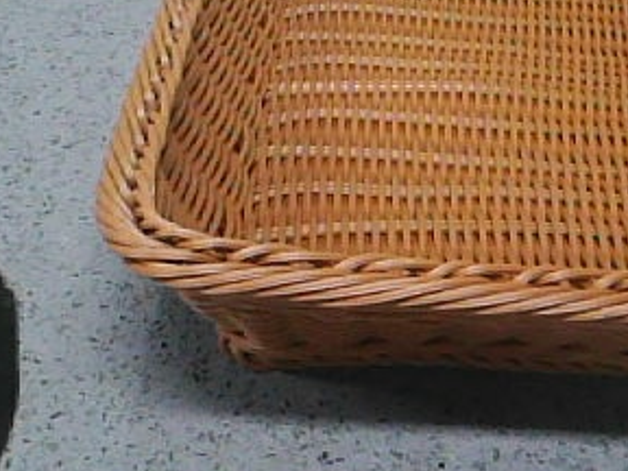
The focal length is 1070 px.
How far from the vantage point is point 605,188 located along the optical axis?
0.392 meters

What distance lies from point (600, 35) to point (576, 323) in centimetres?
24.0

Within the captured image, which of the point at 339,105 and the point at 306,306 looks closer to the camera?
the point at 306,306

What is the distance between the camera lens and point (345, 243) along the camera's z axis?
36.3 cm

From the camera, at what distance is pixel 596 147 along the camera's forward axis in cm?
41.3

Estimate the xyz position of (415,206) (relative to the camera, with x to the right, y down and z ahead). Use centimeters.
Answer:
(3.6, -1.0, 38.1)

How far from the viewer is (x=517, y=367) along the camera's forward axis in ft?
1.090

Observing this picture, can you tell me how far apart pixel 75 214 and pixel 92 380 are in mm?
76

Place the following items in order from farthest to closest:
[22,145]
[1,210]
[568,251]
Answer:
1. [22,145]
2. [1,210]
3. [568,251]

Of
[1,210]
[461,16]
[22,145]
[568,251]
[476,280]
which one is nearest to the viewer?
[476,280]

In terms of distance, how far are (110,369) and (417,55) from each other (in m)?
0.200

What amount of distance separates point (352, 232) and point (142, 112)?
0.284 feet

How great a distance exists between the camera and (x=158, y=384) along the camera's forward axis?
33.1cm

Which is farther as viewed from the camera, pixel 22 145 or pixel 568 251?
pixel 22 145

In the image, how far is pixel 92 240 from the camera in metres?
0.376

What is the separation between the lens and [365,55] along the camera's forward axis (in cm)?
45.5

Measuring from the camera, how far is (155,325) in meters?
0.348

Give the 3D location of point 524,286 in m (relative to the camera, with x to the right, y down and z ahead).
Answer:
(0.053, 0.013, 0.271)

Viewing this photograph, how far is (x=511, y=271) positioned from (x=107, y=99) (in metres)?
0.222

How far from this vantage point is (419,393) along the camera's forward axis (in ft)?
1.087

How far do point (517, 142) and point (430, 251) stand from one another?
0.249 ft

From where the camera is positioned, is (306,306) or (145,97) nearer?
(306,306)

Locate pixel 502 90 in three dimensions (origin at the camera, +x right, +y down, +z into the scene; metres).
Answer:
(0.078, -0.060, 0.438)
